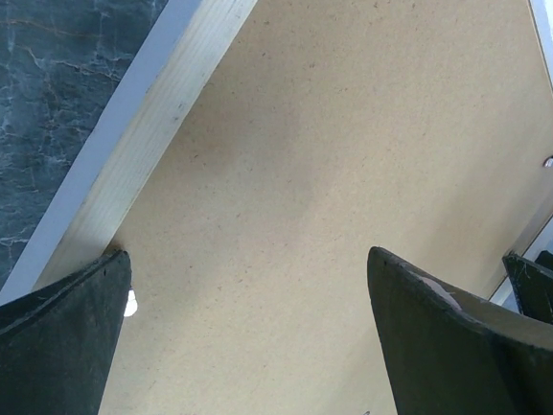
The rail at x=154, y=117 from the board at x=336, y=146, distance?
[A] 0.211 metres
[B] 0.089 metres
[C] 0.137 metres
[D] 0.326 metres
[B]
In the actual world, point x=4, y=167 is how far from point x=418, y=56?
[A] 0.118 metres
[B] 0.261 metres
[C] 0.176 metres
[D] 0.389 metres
[C]
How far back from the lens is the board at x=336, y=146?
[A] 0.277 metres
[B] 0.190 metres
[B]
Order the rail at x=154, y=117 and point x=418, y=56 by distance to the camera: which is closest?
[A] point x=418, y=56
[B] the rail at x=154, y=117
[B]
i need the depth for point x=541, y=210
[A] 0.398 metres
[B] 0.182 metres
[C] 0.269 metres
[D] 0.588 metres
[A]
